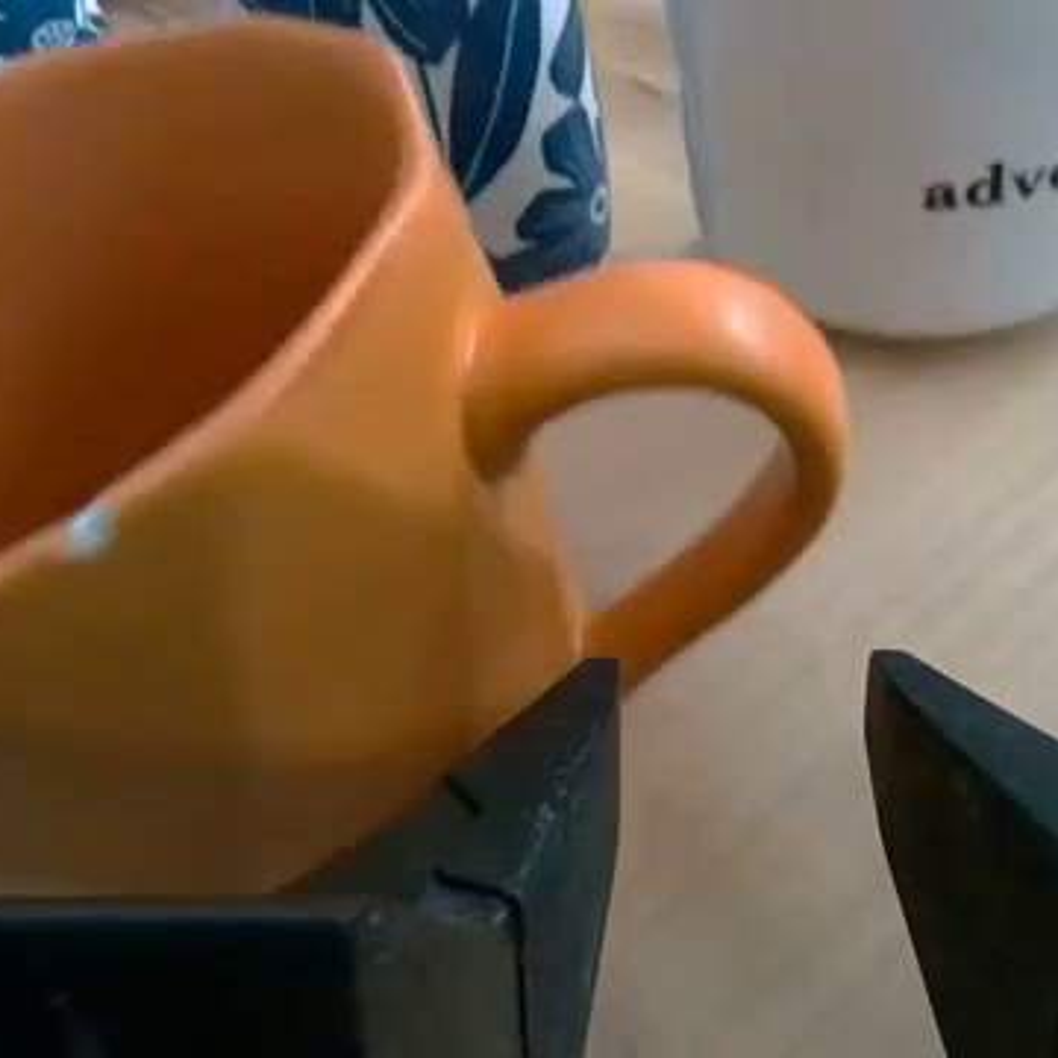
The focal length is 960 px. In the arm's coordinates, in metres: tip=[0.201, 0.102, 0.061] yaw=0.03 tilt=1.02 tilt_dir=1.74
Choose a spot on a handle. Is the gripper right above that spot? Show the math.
Handle: at (627, 327)
Going straight down, the gripper lands at: (786, 812)
Gap right in the image ~ -0.004 m
Gap up in the image ~ 0.013 m
Image right, in the arm's axes = (cos(yaw), sin(yaw)) = (cos(0.03), sin(0.03)) = (1.000, 0.030)
Image up, in the arm's axes = (-sin(yaw), cos(yaw)) = (-0.030, 1.000)
Move = gap right * image right + gap up * image up = -0.004 * (1.000, 0.030) + 0.013 * (-0.030, 1.000) = (-0.004, 0.013) m
New position = tip + move = (0.201, 0.102) + (-0.004, 0.013) = (0.197, 0.115) m
Length of the move = sqrt((-0.004)**2 + 0.013**2) = 0.014 m
Lined up (within 0.02 m)? 0.014 < 0.02, so yes
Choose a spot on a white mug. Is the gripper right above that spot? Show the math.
White mug: at (941, 142)
Going straight down, the gripper lands at: (786, 812)
Gap right in the image ~ 0.037 m
Gap up in the image ~ 0.088 m
Image right, in the arm's axes = (cos(yaw), sin(yaw)) = (cos(0.03), sin(0.03)) = (1.000, 0.030)
Image up, in the arm's axes = (-sin(yaw), cos(yaw)) = (-0.030, 1.000)
Move = gap right * image right + gap up * image up = 0.037 * (1.000, 0.030) + 0.088 * (-0.030, 1.000) = (0.034, 0.089) m
New position = tip + move = (0.201, 0.102) + (0.034, 0.089) = (0.235, 0.191) m
Length of the move = sqrt(0.034**2 + 0.089**2) = 0.095 m
Lined up (within 0.02 m)? 0.095 >= 0.02, so no
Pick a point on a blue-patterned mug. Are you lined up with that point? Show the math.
Blue-patterned mug: at (498, 54)
Going straight down, the gripper lands at: (786, 812)
Gap right in the image ~ -0.051 m
Gap up in the image ~ 0.175 m
Image right, in the arm's axes = (cos(yaw), sin(yaw)) = (cos(0.03), sin(0.03)) = (1.000, 0.030)
Image up, in the arm's axes = (-sin(yaw), cos(yaw)) = (-0.030, 1.000)
Move = gap right * image right + gap up * image up = -0.051 * (1.000, 0.030) + 0.175 * (-0.030, 1.000) = (-0.056, 0.173) m
New position = tip + move = (0.201, 0.102) + (-0.056, 0.173) = (0.145, 0.275) m
Length of the move = sqrt((-0.056)**2 + 0.173**2) = 0.182 m
Lined up (within 0.02 m)? 0.182 >= 0.02, so no
